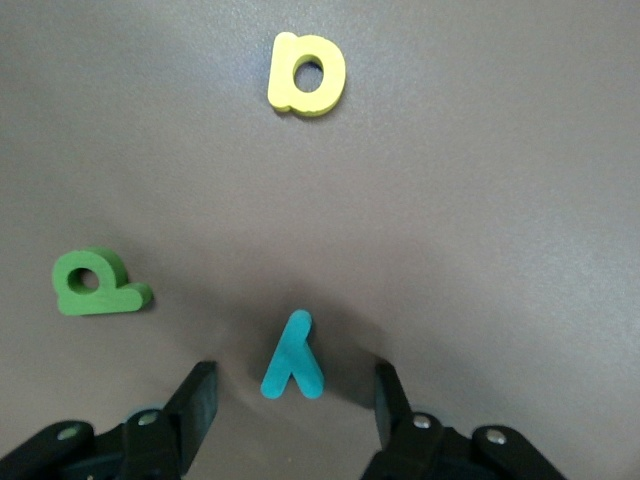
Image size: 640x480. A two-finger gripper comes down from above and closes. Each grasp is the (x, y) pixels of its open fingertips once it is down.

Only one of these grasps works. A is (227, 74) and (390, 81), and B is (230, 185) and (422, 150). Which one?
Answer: A

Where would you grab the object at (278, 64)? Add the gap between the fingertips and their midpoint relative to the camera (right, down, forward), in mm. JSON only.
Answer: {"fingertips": [[241, 74], [376, 84]], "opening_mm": 47, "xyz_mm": [-5, -56, 133]}

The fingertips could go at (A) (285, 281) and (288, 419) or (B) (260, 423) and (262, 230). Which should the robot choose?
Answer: A

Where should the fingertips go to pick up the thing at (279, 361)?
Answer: [[289, 418], [299, 284]]

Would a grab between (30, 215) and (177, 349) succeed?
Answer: Yes

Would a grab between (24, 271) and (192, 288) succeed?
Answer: Yes

